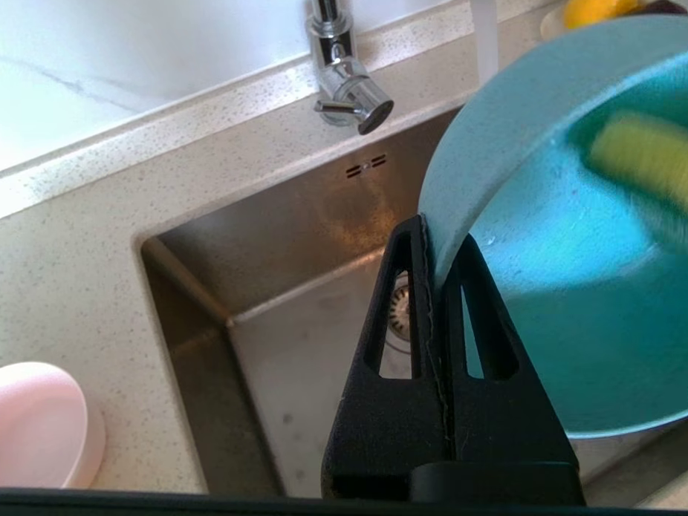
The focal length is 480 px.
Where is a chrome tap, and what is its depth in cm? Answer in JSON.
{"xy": [353, 102], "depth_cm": 42.6}
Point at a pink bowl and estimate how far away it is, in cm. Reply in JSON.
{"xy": [13, 435], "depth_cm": 37.0}
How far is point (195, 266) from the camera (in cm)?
52.5
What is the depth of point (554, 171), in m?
0.170
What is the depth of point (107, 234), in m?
0.463
